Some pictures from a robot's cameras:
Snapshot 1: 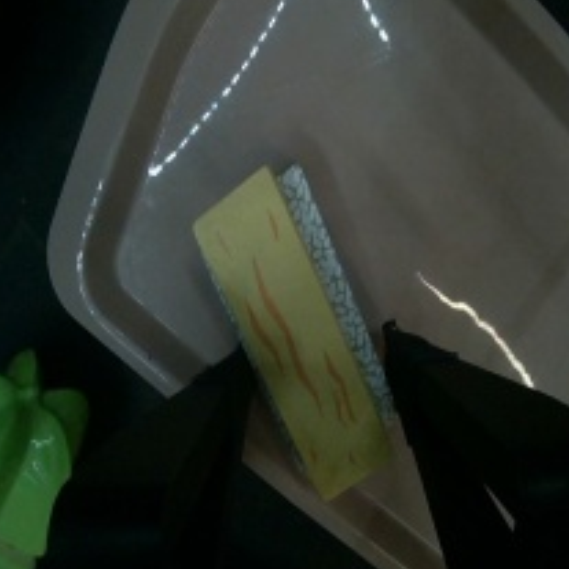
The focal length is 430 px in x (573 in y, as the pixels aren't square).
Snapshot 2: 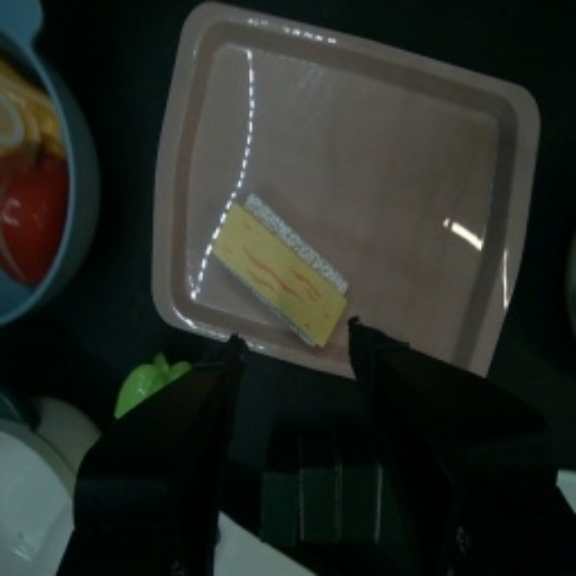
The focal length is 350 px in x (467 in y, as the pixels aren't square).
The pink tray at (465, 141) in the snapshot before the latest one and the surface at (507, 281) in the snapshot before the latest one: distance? 45mm
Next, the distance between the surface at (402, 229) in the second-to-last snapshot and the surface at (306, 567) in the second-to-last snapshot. 115mm
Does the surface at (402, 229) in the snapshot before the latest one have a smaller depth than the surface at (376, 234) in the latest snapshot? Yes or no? yes
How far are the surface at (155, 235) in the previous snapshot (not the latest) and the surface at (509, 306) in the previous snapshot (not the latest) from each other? 141mm
